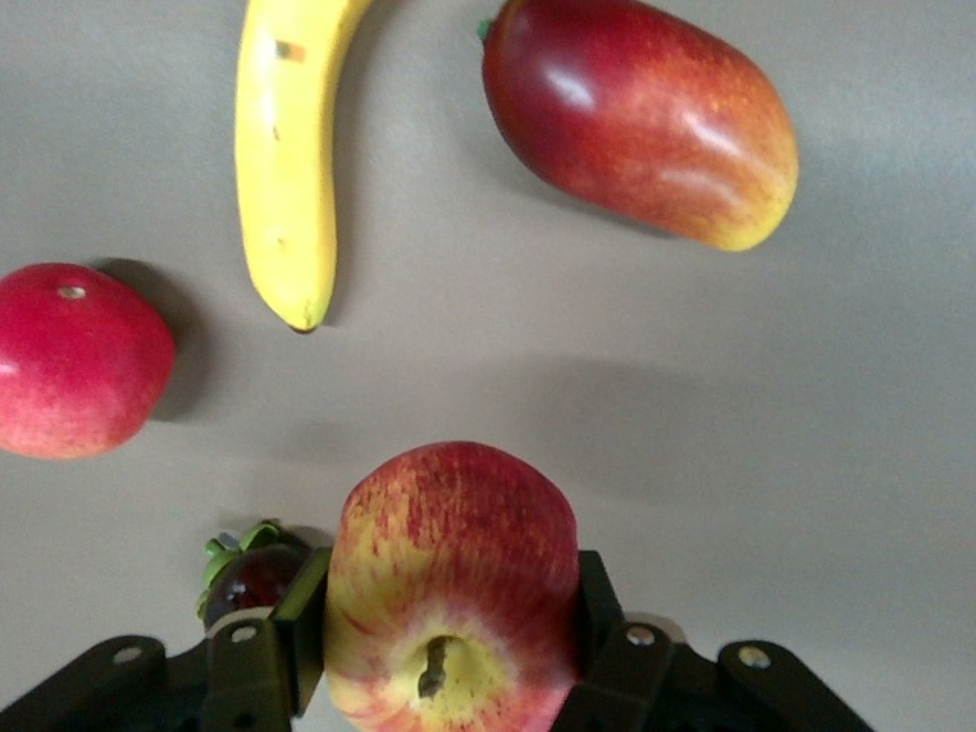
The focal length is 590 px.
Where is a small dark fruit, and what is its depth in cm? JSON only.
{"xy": [249, 580], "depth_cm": 28.1}
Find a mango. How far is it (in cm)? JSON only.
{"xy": [641, 116], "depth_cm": 18.3}
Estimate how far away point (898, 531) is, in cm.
29.6
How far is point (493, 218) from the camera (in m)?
0.25
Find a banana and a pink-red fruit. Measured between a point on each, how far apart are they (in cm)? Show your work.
Banana: pixel (288, 145), depth ~ 21.0 cm
Pink-red fruit: pixel (73, 360), depth ~ 21.7 cm
Offset across the image ~ 11.3 cm
Depth offset = 21.7 - 21.0 = 0.7 cm
Straight-line distance = sqrt(offset across the image**2 + depth offset**2) = sqrt(11.3**2 + 0.7**2) = 11.3 cm
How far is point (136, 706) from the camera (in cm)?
10.1
